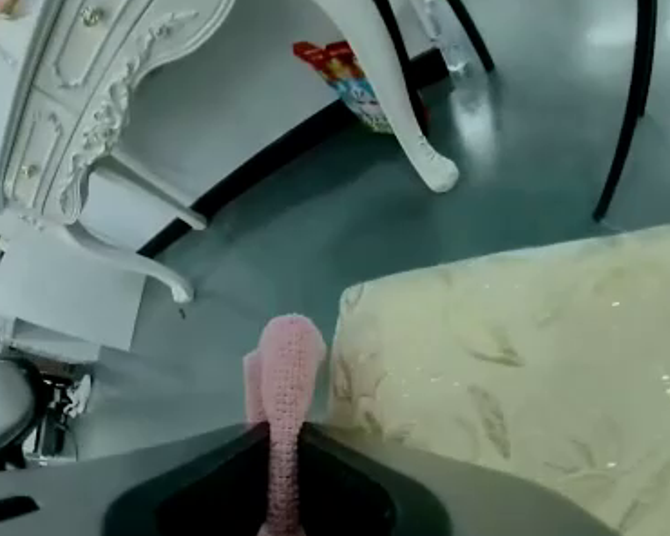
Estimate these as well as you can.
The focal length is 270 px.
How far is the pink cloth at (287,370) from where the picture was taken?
Its depth is about 98 millimeters.

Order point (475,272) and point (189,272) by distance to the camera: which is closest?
Point (475,272) is nearer the lens.

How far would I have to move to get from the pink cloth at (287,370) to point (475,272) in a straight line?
About 82 millimeters.

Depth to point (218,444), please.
Maybe 71 millimeters.

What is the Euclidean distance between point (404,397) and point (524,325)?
I'd say 48 millimeters.

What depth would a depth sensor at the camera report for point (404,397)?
That's 94 millimeters.

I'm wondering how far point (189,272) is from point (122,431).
Approximately 833 millimeters.

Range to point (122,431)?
It's 889 millimeters away.

